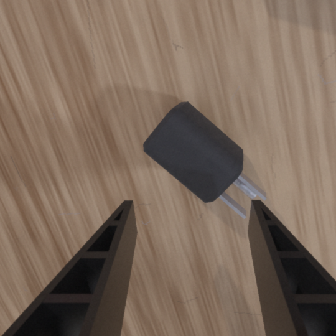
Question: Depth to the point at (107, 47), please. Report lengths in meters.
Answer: The point at (107, 47) sits about 0.152 m away.

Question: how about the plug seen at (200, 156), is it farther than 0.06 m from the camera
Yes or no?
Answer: Yes.

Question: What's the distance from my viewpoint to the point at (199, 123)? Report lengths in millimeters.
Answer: That's 129 mm.

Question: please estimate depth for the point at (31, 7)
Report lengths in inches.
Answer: The camera is 6.1 in from the point at (31, 7).

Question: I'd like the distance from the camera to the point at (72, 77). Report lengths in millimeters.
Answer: About 162 mm.

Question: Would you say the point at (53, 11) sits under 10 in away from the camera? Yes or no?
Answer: Yes.

